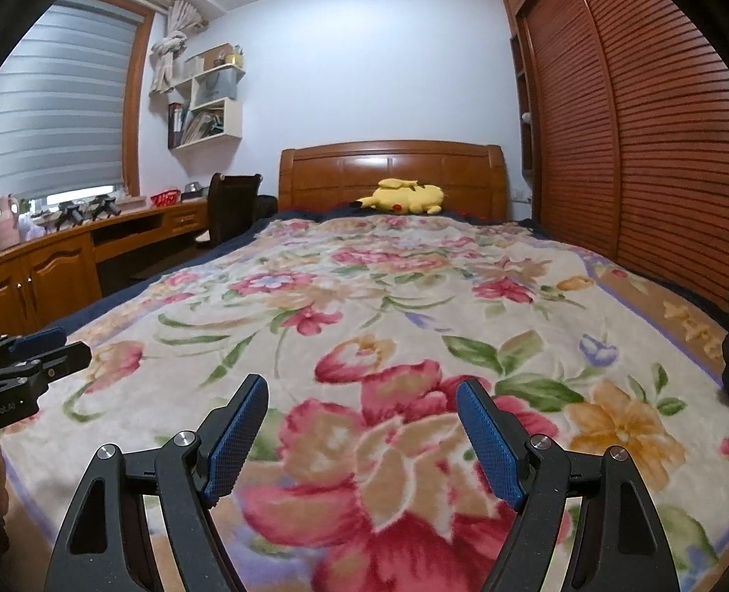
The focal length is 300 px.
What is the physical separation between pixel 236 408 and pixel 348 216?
1.50 m

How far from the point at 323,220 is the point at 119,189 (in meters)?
1.38

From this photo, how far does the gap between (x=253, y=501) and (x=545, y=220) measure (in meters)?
1.64

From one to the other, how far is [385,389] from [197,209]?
1.81 meters

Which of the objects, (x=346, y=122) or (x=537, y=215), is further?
(x=346, y=122)

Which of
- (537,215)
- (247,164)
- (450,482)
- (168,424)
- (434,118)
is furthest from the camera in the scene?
(247,164)

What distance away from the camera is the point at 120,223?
1064 millimetres

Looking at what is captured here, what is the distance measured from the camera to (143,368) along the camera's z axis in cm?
31.1

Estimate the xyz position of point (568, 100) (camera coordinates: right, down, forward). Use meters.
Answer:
(0.898, -0.863, 0.868)

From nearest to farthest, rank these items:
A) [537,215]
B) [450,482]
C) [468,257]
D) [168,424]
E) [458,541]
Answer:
[458,541] < [450,482] < [168,424] < [468,257] < [537,215]

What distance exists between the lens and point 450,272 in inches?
26.50

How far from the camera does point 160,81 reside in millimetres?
1221

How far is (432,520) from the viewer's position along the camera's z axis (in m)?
0.14

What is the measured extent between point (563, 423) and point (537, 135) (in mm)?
1571

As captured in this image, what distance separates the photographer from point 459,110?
159.3cm

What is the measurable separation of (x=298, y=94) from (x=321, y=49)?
0.40 metres

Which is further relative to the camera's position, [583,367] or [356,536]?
[583,367]

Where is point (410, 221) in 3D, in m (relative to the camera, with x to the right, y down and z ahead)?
(0.226, -0.371, 1.443)

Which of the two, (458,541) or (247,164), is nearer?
(458,541)

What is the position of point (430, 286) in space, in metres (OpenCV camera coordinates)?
(0.132, -0.019, 0.584)

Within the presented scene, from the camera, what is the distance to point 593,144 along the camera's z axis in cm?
77.8

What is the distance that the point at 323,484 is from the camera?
0.18m

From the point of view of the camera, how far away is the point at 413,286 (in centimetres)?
59.1
